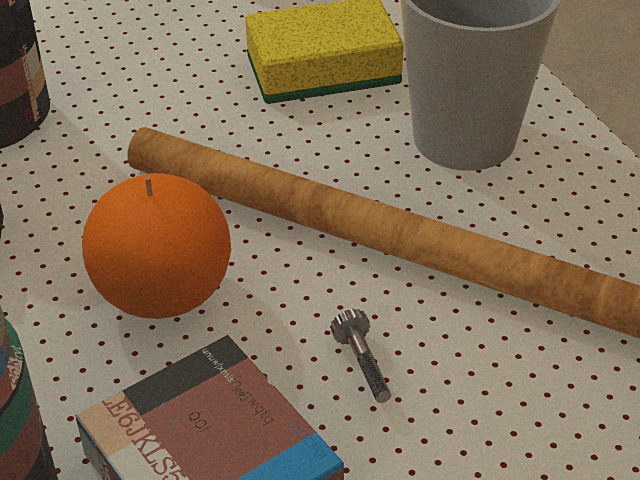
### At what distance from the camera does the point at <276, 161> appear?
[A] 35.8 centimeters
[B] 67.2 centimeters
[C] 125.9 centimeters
[B] 67.2 centimeters

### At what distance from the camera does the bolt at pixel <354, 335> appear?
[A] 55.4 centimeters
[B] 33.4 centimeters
[A] 55.4 centimeters

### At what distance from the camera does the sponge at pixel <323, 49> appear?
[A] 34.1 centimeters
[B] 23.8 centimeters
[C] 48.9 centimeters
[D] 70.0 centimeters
[D] 70.0 centimeters

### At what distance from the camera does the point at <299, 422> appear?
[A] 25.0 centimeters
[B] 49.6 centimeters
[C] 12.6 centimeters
[B] 49.6 centimeters

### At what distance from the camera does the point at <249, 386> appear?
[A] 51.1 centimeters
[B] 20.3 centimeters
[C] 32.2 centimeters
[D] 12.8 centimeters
[A] 51.1 centimeters

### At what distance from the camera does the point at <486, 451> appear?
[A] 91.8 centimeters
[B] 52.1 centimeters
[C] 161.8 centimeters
[B] 52.1 centimeters

